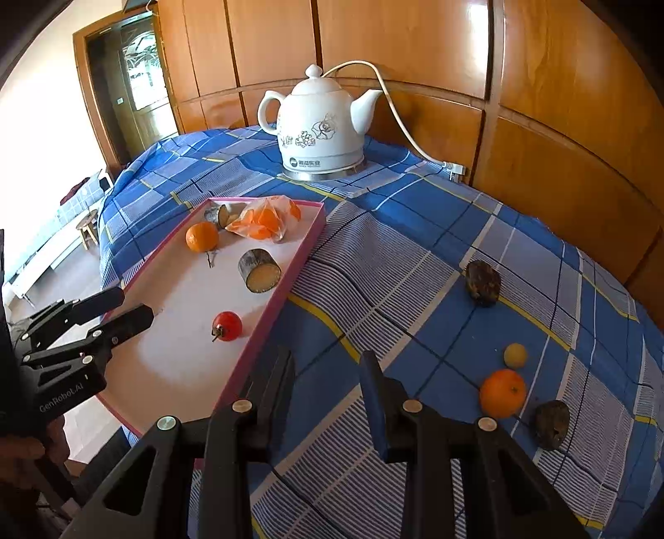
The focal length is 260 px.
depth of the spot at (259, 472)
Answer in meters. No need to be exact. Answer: Approx. 0.14 meters
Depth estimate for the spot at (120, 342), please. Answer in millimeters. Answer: Approx. 123 millimeters
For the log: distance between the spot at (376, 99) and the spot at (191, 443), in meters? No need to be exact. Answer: Approx. 0.44 meters
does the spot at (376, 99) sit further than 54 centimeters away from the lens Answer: No
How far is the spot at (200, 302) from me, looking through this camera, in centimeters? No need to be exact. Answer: Approx. 25 centimeters
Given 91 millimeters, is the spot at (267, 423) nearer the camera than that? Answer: Yes
